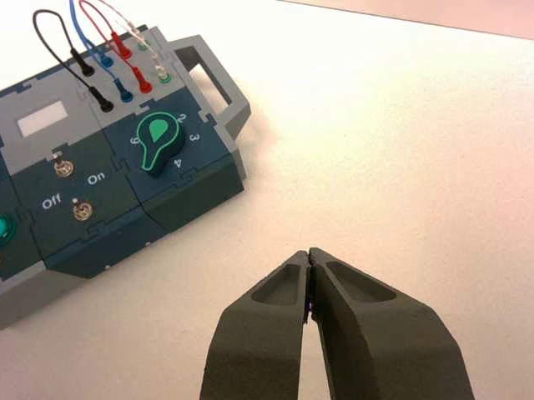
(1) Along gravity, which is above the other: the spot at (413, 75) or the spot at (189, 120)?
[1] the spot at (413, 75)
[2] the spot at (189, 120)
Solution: [2]
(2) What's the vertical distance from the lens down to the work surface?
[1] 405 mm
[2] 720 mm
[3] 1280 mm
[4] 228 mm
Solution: [1]
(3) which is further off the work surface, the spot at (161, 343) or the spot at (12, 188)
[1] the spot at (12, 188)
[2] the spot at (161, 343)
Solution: [1]
